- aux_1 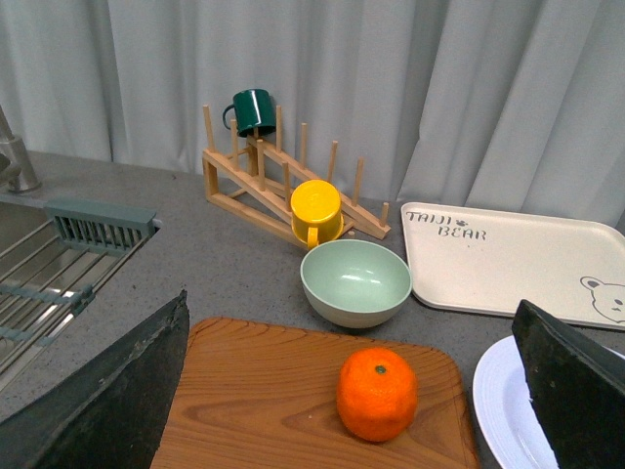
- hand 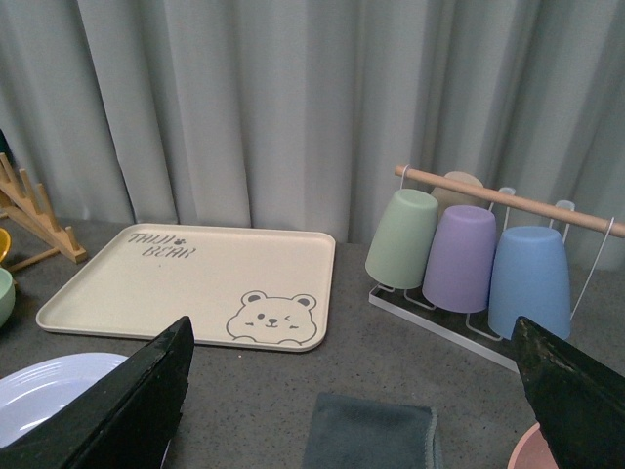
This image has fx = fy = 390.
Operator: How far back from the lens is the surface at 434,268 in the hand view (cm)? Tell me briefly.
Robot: Roughly 44.1 cm from the viewpoint.
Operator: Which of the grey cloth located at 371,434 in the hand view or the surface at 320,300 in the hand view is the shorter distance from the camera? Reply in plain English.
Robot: Should be the grey cloth located at 371,434 in the hand view.
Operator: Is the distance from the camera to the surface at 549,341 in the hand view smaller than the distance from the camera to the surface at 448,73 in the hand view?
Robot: yes
